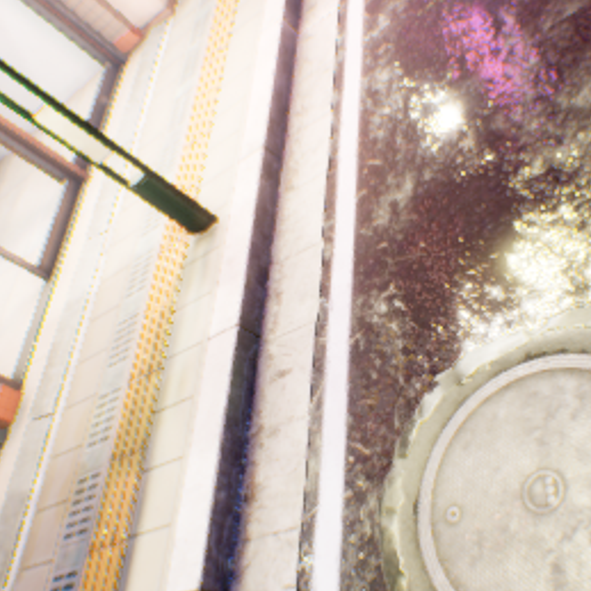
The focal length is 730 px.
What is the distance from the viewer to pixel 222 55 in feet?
19.7

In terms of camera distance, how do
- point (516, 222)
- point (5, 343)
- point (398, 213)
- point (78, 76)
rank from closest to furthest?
point (516, 222)
point (398, 213)
point (5, 343)
point (78, 76)

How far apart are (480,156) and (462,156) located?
0.12 meters

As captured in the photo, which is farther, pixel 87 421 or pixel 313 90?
pixel 313 90

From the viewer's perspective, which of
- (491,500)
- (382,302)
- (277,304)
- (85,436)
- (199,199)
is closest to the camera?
(491,500)

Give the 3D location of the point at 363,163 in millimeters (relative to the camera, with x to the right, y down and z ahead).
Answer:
(410, -746, 4209)

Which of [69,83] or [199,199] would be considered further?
[69,83]

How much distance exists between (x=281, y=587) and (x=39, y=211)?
17.9 feet

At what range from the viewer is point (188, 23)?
7.06 meters

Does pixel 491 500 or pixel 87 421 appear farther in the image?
pixel 87 421

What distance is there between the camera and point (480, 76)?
3.84 m

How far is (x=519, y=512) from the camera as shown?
2.44 meters

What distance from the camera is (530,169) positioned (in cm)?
323

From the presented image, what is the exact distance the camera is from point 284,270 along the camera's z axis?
13.8 feet

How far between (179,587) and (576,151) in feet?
8.40

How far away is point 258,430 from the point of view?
3.65 m

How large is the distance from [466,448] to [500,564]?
1.55ft

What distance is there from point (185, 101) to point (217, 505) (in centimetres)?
377

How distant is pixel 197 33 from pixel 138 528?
15.3 ft

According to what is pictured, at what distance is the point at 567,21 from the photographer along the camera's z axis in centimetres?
356

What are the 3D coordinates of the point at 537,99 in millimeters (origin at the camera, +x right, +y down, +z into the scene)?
(1158, -921, 3432)

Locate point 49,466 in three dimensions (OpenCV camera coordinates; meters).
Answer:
(-1.51, 1.08, 4.63)

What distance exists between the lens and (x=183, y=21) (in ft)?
23.6
